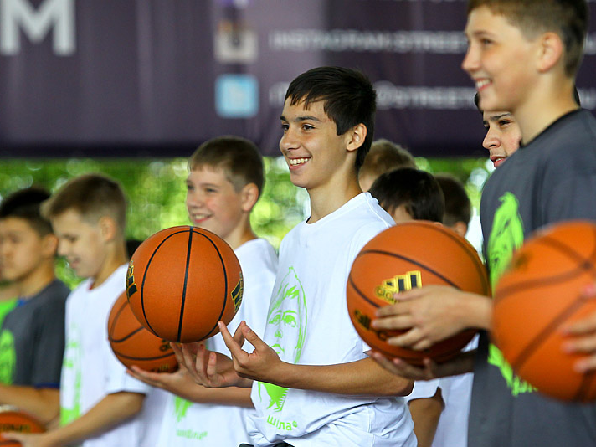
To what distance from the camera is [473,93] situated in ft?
46.0

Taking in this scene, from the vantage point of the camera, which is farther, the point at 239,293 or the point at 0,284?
the point at 0,284

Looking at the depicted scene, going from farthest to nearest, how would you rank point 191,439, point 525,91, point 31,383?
point 31,383 > point 191,439 > point 525,91

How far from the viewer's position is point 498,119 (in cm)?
755

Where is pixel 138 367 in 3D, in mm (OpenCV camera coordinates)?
(-834, 755, 8456)

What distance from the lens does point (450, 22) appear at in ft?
46.1

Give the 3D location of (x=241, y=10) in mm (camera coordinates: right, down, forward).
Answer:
(-487, -1835, 13943)

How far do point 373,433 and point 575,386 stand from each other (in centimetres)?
268

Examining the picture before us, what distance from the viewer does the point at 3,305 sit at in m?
13.3

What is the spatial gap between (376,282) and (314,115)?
2.43m

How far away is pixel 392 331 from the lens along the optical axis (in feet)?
16.0

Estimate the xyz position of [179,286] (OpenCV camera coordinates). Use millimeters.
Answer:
(-525, 280, 7169)

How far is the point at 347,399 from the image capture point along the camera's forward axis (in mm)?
6658

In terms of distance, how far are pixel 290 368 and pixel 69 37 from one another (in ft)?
26.4

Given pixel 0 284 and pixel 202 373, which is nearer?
pixel 202 373

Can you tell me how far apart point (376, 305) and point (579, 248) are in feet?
3.89

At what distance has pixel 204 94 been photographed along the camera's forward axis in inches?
548

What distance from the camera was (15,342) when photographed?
488 inches

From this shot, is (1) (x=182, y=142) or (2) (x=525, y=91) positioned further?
(1) (x=182, y=142)

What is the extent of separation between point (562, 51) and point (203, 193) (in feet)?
17.1

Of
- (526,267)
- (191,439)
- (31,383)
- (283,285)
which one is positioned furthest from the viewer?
(31,383)

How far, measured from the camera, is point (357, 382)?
6306mm

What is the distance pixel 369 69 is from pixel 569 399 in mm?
9943
